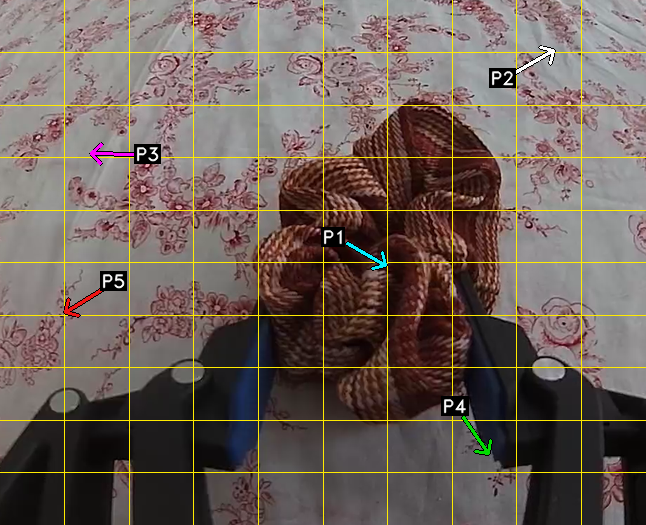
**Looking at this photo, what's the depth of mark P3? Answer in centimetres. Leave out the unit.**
17.3

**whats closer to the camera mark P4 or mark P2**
mark P4

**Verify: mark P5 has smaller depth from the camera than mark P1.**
no

